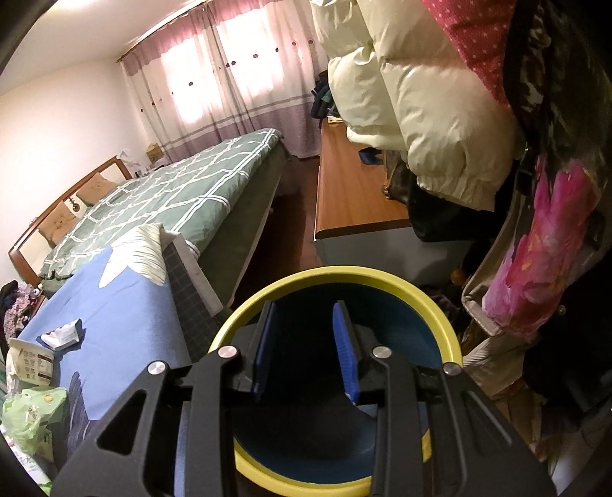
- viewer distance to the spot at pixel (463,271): 354 millimeters
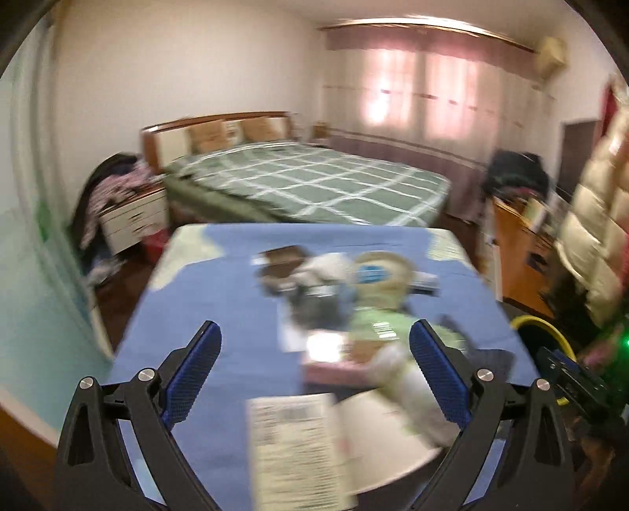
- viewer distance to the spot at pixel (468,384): 59 millimeters
